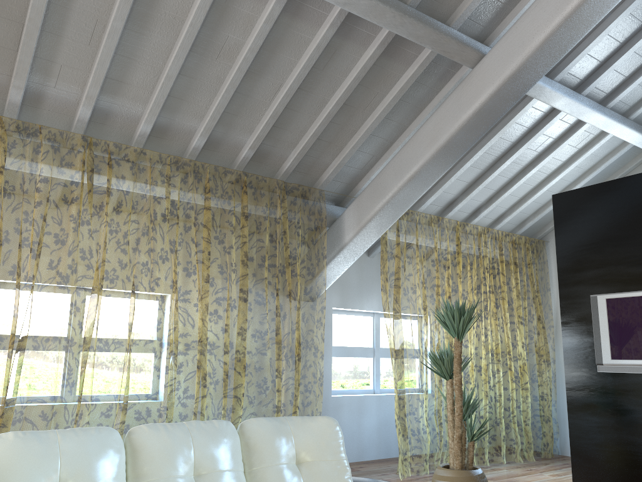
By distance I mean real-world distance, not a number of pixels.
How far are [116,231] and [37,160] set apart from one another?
5.37 feet

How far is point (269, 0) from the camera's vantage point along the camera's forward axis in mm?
3576

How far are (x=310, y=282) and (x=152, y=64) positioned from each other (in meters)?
7.13

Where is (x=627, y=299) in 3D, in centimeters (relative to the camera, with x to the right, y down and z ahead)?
(248, 47, 450)

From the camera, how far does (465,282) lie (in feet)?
41.8

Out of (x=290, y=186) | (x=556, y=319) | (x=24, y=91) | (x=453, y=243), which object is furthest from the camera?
(x=453, y=243)

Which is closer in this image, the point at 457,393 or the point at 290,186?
the point at 457,393

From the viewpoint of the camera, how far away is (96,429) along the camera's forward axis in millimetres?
2008

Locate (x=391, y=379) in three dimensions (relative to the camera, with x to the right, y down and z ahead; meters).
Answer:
(0.83, 1.63, 6.55)

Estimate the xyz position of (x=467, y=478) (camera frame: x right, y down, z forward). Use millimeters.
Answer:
(1055, 1711, 4008)

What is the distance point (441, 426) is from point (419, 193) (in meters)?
12.3

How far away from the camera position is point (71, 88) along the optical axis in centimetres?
375

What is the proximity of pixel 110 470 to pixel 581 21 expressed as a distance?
3.68 m

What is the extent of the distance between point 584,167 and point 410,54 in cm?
299

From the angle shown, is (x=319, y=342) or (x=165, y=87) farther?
(x=319, y=342)

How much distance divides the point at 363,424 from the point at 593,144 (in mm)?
3805

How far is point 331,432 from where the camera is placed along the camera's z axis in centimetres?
250

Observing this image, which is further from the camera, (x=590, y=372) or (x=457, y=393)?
(x=590, y=372)

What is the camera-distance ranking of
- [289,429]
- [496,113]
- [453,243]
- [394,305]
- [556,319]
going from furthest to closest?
[394,305] → [453,243] → [556,319] → [496,113] → [289,429]

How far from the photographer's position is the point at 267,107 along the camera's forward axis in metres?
4.30

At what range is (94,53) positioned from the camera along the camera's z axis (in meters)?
3.58

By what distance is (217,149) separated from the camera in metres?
4.54

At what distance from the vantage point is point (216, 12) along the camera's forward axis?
3.55 metres
